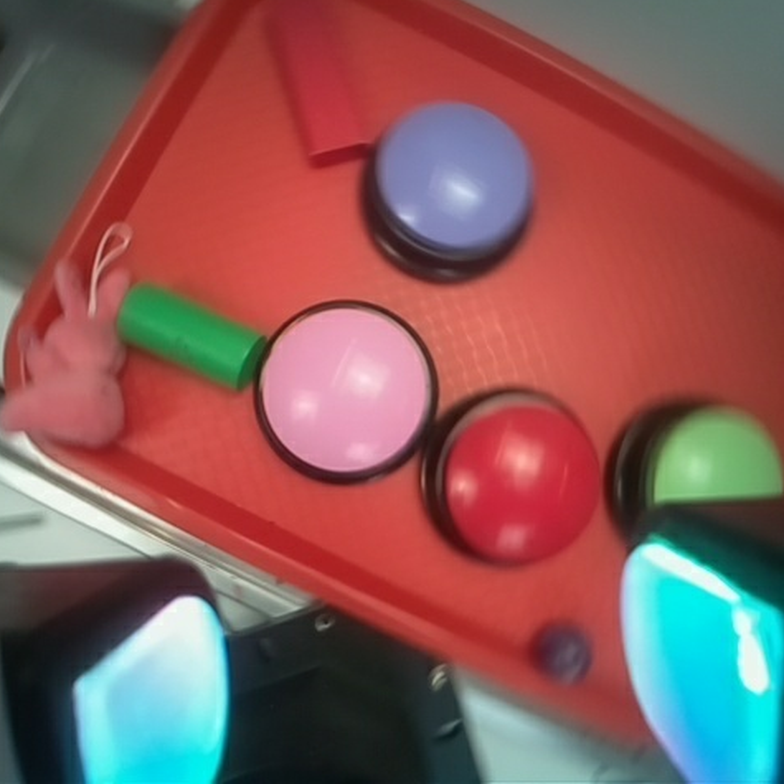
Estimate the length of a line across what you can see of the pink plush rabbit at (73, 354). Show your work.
Physical span ≈ 4.1 cm
Edges: (21, 348), (123, 360)
Span in the image = sqrt((123 - 21)^2 + (360 - 348)^2) = 103 px
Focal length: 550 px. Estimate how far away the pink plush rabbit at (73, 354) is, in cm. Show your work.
Distance = focal length * physical span / span in the image = 550 * 4.1 / 103 = 21.9 cm
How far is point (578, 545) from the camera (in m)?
0.276
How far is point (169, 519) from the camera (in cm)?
24.3
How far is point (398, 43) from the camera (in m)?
0.281
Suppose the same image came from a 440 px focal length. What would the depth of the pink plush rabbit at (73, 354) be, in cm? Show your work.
Distance = focal length * physical span / span in the image = 440 * 4.1 / 103 = 17.5 cm
